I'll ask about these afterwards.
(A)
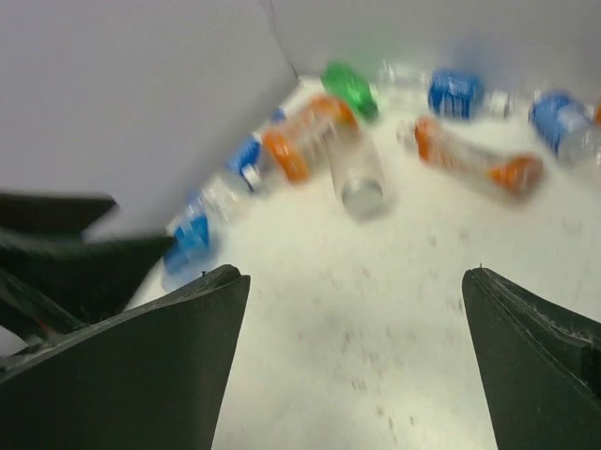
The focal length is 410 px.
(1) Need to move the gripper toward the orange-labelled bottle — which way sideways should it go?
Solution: right
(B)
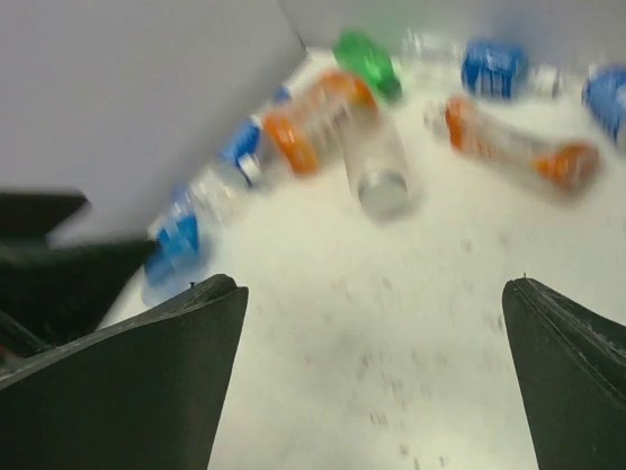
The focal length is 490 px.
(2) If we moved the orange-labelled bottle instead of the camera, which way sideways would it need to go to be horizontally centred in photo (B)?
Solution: left
